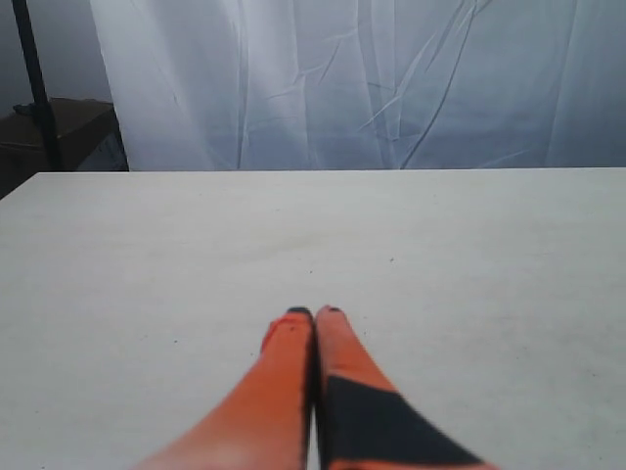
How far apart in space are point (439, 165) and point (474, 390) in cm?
53.8

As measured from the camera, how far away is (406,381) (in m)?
0.347

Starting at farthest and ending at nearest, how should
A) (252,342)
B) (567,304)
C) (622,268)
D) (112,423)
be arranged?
(622,268) → (567,304) → (252,342) → (112,423)

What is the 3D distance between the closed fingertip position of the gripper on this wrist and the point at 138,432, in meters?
0.252

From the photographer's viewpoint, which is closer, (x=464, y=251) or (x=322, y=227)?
(x=464, y=251)

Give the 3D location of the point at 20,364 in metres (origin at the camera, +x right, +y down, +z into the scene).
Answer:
(-0.222, 0.116, 0.371)

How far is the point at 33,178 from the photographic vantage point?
2.244 ft

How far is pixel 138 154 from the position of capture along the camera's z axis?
80.2 centimetres

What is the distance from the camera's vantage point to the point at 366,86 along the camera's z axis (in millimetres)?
772

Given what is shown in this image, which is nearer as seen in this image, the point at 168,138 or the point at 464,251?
the point at 464,251

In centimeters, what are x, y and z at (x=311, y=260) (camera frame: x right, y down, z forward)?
(0.0, 4.8, 48.4)

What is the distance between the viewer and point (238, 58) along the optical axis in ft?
2.451

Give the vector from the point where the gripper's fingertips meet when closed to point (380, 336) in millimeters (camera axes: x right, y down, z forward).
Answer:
(53, 67, 268)

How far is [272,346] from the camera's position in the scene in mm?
94

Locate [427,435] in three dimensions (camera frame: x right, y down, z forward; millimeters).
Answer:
(16, 31, 68)

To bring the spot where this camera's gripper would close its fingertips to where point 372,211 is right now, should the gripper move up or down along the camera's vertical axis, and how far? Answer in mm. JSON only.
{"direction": "up", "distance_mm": 33}

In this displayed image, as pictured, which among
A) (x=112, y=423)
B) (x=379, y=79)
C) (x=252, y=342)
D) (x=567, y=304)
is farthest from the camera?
(x=379, y=79)

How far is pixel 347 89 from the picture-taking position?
773 millimetres

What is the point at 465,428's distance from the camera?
0.312 metres

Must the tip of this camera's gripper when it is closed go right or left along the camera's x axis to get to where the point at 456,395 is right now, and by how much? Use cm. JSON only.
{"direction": "right", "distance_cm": 9.8}

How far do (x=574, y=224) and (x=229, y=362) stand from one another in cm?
40.4

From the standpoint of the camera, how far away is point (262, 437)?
0.066 metres

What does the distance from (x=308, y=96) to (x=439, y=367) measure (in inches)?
20.67

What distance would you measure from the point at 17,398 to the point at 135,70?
540 mm

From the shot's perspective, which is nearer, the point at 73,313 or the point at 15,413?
the point at 15,413

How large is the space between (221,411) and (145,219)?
0.531 metres

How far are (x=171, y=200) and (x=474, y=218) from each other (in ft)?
1.216
